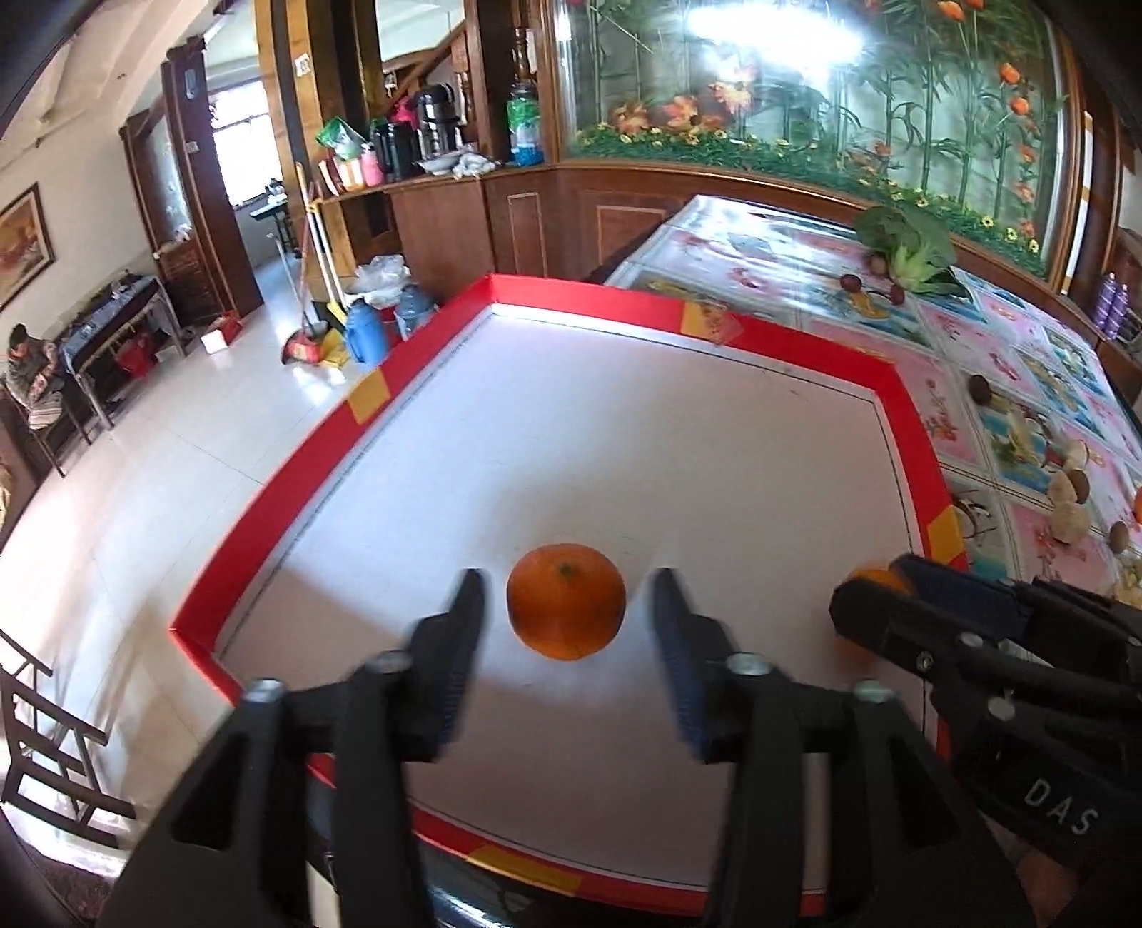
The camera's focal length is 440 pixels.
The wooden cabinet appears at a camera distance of 1.29 m.
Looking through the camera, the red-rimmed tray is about 0.19 m away.
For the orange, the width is 0.03 m.
